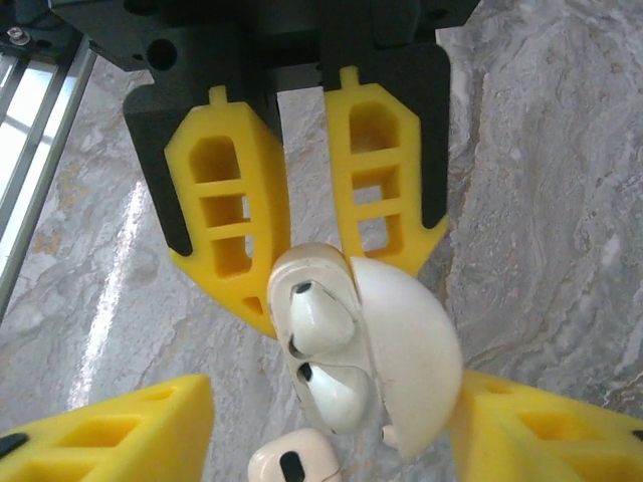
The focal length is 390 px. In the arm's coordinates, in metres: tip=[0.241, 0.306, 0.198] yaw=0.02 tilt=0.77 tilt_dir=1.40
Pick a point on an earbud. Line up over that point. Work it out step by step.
Earbud: pixel (323, 326)
Going straight down, the gripper lands at: (327, 389)
Error right in the picture ≈ -0.004 m
Error up in the picture ≈ 0.014 m
Picture right, in the arm's axes = (cos(yaw), sin(yaw)) = (cos(0.02), sin(0.02)) = (1.000, 0.020)
Picture up, in the arm's axes = (-sin(yaw), cos(yaw)) = (-0.020, 1.000)
Move = error right × picture right + error up × picture up = -0.004 × (1.000, 0.020) + 0.014 × (-0.020, 1.000) = (-0.004, 0.014) m
Target = tip + move = (0.241, 0.306) + (-0.004, 0.014) = (0.237, 0.320) m
Distance to move = √((-0.004)² + 0.014²) = 0.015 m
Lined up to begin with (within 0.02 m)? 0.015 < 0.02, so yes
